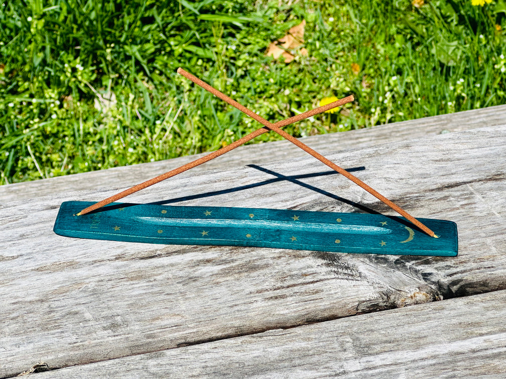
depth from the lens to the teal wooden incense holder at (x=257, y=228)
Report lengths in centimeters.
Estimated at 46.2 centimeters.
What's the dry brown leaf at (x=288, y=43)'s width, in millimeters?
Somewhere near 30 millimeters.
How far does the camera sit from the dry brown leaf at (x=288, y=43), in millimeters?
About 863 millimeters from the camera.
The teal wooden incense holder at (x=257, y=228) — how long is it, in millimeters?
That's around 244 millimeters.
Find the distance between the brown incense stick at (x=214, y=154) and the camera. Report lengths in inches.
The depth is 18.2 inches.
